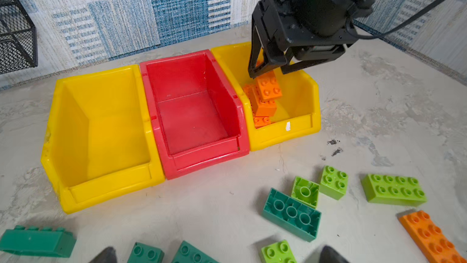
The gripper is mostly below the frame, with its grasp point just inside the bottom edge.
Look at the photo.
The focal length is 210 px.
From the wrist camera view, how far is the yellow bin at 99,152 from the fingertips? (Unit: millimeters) 294 millimeters
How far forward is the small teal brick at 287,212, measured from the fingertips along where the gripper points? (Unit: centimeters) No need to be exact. 12 centimeters
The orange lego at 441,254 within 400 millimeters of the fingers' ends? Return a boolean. true
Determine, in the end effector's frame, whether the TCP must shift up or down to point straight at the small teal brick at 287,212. down
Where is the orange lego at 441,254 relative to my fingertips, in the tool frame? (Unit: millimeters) right by 256 millimeters; down by 127 millimeters; forward by 88 millimeters
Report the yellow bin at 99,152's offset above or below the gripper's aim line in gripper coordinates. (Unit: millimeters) down by 76 millimeters
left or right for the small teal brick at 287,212 right
